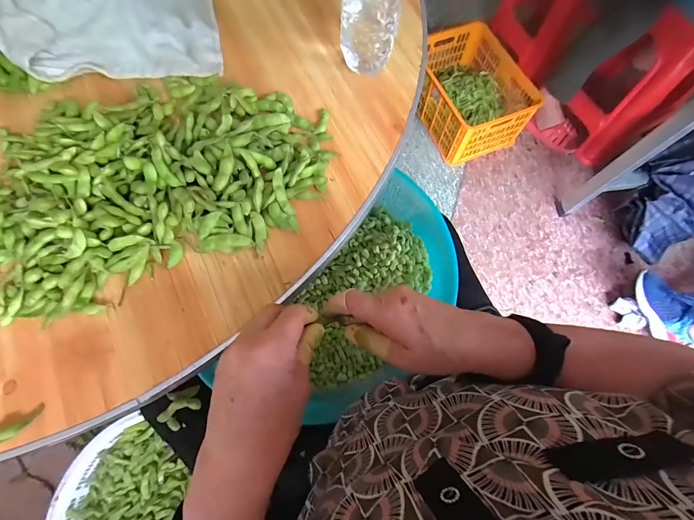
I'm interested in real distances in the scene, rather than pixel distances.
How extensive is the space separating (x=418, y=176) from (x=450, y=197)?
0.487 feet

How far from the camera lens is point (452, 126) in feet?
3.86

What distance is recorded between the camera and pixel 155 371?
30.7cm

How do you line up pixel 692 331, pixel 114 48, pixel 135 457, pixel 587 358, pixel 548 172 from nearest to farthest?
pixel 587 358, pixel 114 48, pixel 135 457, pixel 692 331, pixel 548 172

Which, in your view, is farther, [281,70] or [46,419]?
[281,70]

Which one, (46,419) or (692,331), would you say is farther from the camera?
(692,331)

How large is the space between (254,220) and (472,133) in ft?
3.47

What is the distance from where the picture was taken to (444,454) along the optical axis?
212 mm

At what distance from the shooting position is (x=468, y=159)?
4.198ft

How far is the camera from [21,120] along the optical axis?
0.41 metres

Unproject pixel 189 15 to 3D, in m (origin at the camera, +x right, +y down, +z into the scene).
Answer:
(-0.218, -0.337, 0.444)

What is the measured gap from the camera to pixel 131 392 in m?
0.30

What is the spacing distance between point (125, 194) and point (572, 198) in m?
1.41

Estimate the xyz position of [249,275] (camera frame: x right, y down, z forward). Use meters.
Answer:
(-0.103, 0.016, 0.339)

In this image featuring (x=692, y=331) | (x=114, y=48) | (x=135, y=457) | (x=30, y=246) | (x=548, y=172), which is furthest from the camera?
(x=548, y=172)

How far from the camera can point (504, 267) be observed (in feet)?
3.71

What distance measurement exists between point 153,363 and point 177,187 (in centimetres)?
18.2

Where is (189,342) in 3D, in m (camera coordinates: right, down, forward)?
(-0.156, 0.081, 0.318)

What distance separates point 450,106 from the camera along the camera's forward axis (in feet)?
3.74

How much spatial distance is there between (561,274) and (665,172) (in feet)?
1.35

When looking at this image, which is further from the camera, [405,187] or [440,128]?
[440,128]

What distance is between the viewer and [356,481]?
23.4 centimetres

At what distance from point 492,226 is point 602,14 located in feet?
2.19
